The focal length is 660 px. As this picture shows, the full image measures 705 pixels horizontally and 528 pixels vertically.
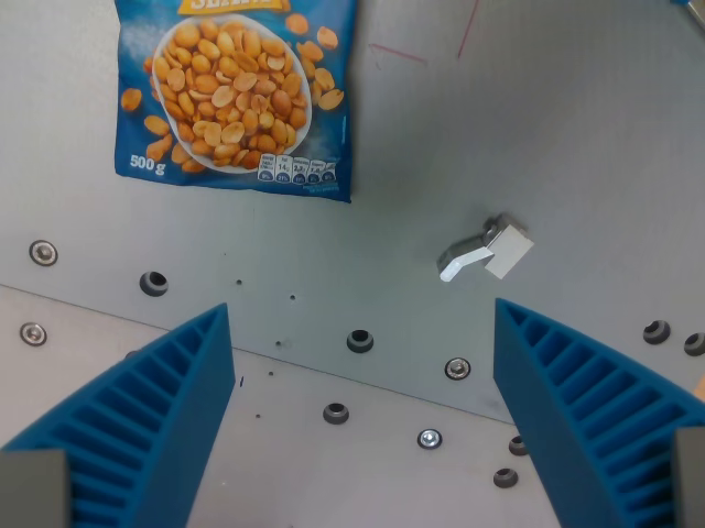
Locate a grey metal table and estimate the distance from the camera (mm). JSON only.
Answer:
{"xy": [574, 132], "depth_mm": 391}

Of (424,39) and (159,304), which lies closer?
(424,39)

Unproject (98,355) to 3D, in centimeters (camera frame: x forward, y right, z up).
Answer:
(44.7, -17.2, -5.7)

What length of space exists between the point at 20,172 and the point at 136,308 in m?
0.107

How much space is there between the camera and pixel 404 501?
0.488 metres

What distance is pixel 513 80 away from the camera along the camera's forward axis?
379 millimetres

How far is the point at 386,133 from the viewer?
390 millimetres

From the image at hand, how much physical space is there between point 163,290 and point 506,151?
0.230 m

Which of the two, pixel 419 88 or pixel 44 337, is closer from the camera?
pixel 419 88

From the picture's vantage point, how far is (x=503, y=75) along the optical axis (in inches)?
14.90

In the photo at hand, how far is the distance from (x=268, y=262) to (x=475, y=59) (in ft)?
0.566

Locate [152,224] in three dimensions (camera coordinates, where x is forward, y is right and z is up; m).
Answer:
(0.411, -0.125, 0.028)

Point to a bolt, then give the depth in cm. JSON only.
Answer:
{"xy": [43, 251], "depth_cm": 42.0}

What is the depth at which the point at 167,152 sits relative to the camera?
0.374 metres

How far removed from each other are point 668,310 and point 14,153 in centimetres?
41.6

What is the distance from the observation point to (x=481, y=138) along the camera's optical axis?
391 mm

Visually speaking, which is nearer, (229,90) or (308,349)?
(229,90)

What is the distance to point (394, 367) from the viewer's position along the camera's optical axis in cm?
44.8

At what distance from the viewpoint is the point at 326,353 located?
1.457ft

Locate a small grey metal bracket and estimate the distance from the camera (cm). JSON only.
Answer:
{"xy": [487, 253], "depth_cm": 39.8}
